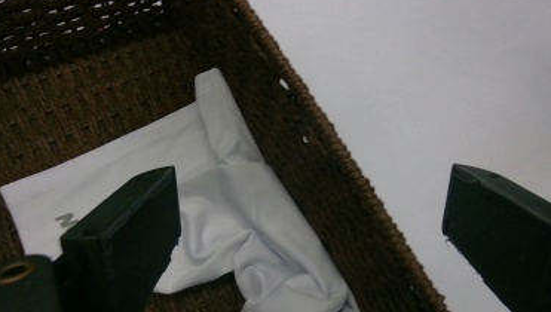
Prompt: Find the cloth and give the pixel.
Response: x=225, y=202

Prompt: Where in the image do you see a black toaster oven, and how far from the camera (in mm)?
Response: I can't answer that: there isn't a black toaster oven in the photo.

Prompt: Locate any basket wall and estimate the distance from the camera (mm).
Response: x=343, y=195, 141 millimeters

